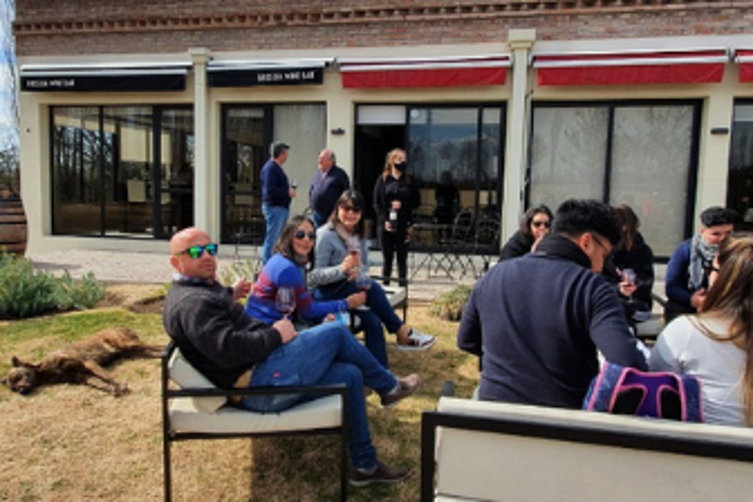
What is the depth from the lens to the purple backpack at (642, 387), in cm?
185.6
